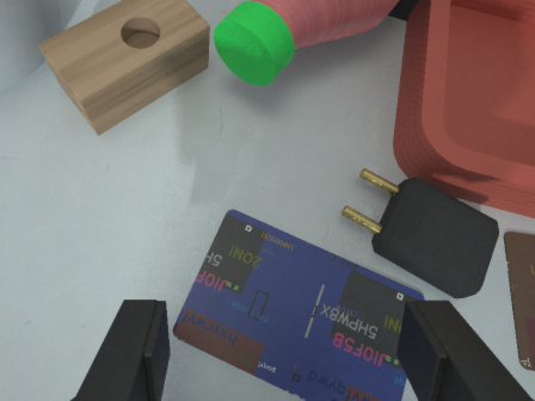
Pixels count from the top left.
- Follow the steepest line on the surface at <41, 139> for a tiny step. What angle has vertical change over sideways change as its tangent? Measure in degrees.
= 0
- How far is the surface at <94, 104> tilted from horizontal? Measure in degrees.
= 90
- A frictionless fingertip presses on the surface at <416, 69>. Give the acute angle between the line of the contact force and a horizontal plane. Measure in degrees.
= 0
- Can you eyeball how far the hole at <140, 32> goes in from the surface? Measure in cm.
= 0.9
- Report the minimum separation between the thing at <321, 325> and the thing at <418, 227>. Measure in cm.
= 0.5
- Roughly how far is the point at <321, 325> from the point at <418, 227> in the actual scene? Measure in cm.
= 5.2
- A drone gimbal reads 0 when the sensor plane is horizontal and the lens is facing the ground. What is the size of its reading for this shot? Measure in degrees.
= 20
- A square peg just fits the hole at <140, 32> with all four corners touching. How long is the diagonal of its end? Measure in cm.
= 1.6
